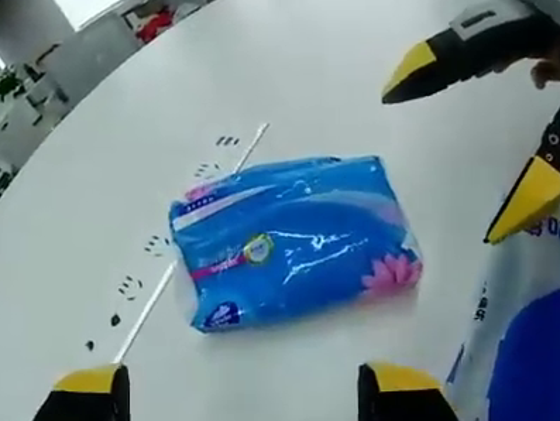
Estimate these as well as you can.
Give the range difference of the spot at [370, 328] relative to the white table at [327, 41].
About -9.3 inches
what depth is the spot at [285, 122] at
About 11.3 inches
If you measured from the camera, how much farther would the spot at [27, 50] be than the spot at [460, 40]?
About 116.2 inches
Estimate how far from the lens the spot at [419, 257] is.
About 5.5 inches
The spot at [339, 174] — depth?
About 6.0 inches
